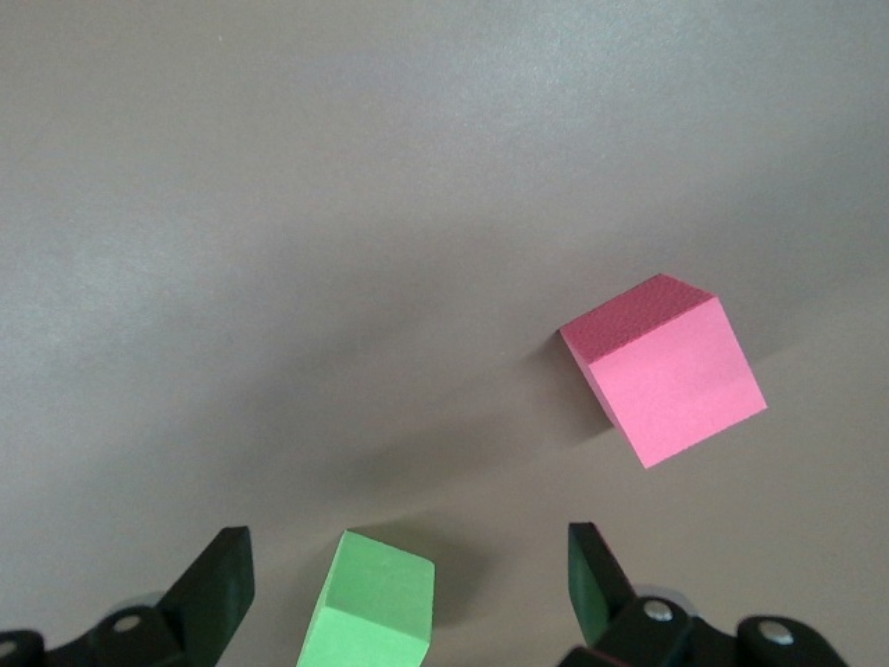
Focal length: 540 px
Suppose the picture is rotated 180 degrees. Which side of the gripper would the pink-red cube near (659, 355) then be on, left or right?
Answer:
left
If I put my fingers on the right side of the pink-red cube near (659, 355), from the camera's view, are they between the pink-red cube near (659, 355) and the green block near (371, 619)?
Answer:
no
